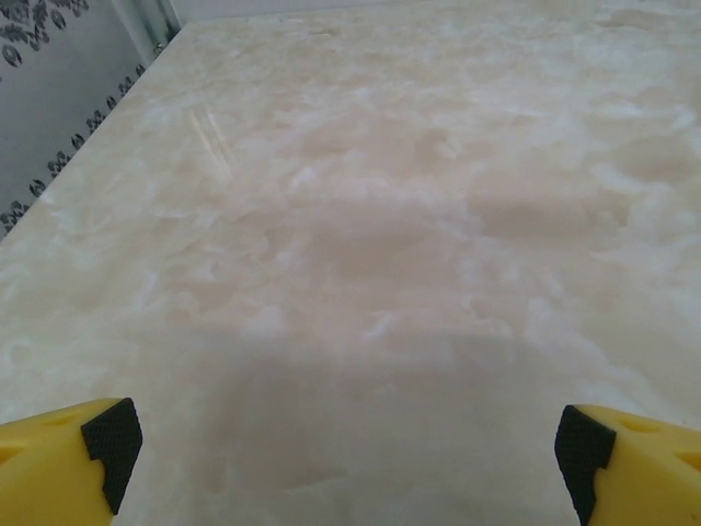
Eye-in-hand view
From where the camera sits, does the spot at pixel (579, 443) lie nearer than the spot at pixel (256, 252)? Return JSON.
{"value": true}

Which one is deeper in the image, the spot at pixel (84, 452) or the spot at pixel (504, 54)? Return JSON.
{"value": "spot at pixel (504, 54)"}

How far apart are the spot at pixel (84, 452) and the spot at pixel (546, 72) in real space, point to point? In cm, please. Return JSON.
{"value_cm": 30.0}

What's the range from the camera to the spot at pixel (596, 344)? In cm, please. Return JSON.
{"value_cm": 15.8}

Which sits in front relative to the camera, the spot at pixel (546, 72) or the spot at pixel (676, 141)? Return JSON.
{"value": "spot at pixel (676, 141)"}

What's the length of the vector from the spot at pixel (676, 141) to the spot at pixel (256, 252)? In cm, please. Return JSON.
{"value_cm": 21.7}

